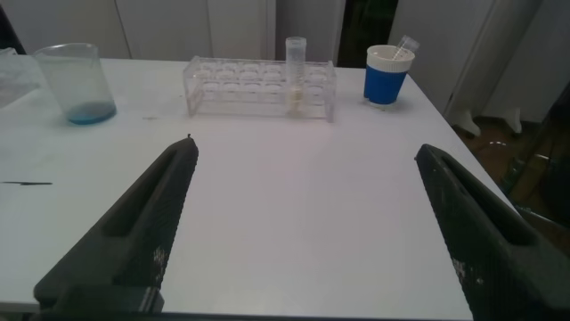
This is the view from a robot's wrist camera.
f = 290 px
the depth at the point at (415,45)?
48 cm
the depth at the blue paper cup seen at (386,76)?
48 cm
the depth at the point at (223,28)?
124 cm
the depth at the point at (305,299)?
25 cm
the depth at the point at (411,289)?
26 cm
